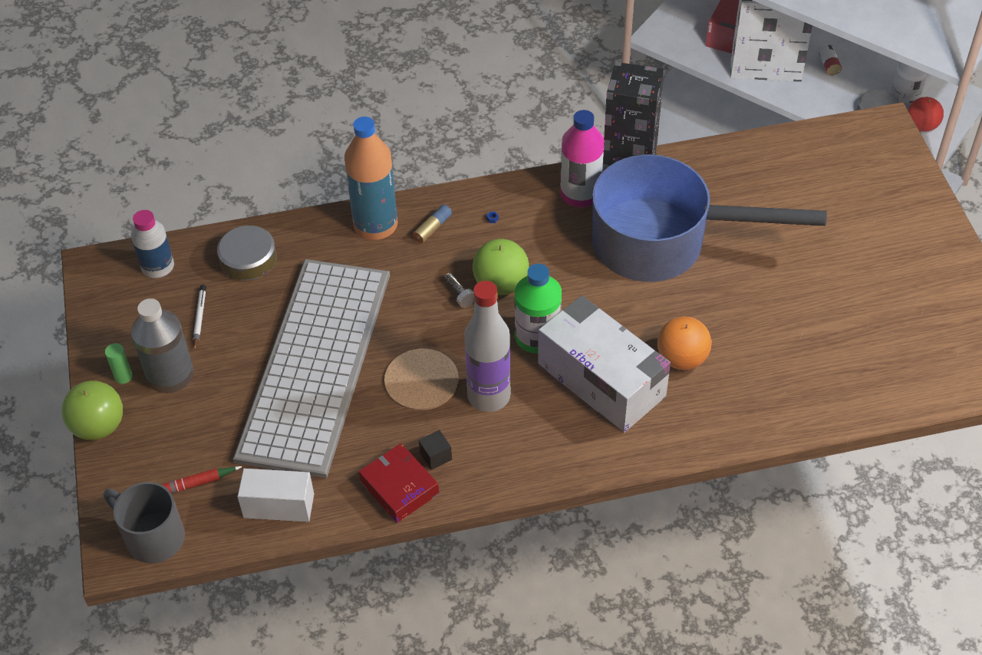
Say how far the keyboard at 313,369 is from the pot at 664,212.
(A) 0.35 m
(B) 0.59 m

(B) 0.59 m

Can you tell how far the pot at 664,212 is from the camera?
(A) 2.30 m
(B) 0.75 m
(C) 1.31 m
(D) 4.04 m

(A) 2.30 m

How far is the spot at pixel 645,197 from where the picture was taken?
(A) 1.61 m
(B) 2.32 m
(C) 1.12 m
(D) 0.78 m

(B) 2.32 m

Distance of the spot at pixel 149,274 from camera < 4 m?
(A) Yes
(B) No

(A) Yes

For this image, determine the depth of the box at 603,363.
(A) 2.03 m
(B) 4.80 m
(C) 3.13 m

(A) 2.03 m

